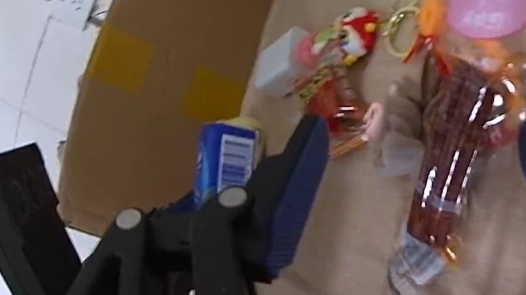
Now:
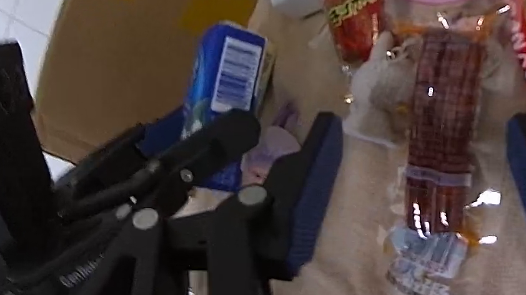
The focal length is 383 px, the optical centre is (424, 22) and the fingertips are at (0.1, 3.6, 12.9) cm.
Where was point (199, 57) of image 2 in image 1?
[201, 151]
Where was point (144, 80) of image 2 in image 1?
[155, 164]
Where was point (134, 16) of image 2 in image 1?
[141, 107]
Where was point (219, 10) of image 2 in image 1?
[214, 99]
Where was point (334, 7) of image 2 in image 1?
[301, 90]
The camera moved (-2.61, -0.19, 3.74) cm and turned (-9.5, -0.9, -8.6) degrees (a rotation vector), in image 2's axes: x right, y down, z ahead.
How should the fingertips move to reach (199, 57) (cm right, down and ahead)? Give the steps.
In image 1: (201, 151)
Lens distortion: too large to triangulate
Depth by eye ≈ 14.9 cm
Right of the camera ≈ -10.0 cm
Down from the camera ≈ 1.6 cm
Offset = (right, down, depth) − fingertips = (-10.0, 1.6, 14.9) − (0.1, 3.6, 12.9) = (-10.1, -2.0, 2.0) cm
Between the fingers? no
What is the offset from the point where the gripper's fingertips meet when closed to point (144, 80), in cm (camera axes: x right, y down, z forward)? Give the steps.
In image 1: (155, 164)
Lens distortion: too large to triangulate
Depth by eye ≈ 25.0 cm
Right of the camera ≈ -22.9 cm
Down from the camera ≈ 4.7 cm
Offset = (right, down, depth) − fingertips = (-22.9, 4.7, 25.0) − (0.1, 3.6, 12.9) = (-23.0, 1.1, 12.1) cm
Between the fingers? no
